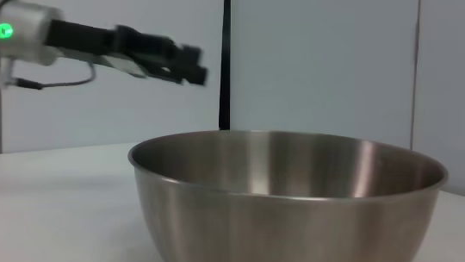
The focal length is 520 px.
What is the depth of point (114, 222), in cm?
49.7
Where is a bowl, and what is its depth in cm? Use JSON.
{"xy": [284, 215], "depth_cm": 27.0}
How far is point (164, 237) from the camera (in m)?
0.321
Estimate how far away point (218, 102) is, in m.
1.019
